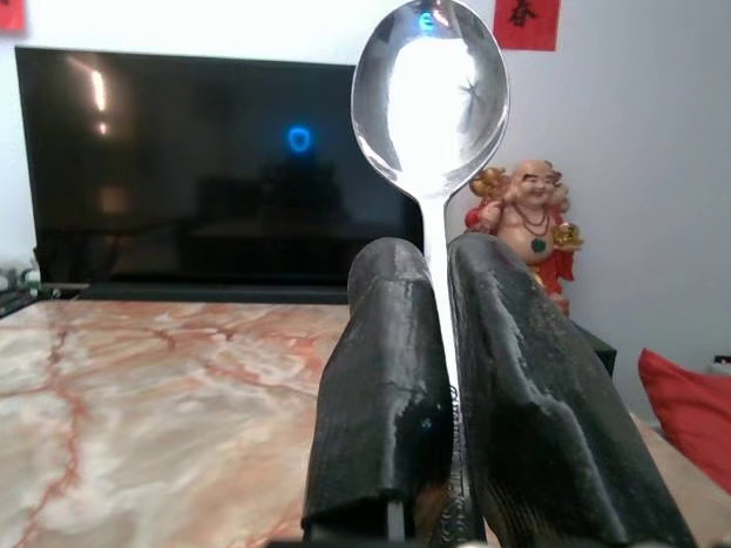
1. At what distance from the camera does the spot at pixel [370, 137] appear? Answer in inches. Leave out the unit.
4.7
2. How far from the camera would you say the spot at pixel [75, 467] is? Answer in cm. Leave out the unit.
38.8
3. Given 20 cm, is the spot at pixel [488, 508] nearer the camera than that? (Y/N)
Y
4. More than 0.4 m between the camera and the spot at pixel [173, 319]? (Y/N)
Y
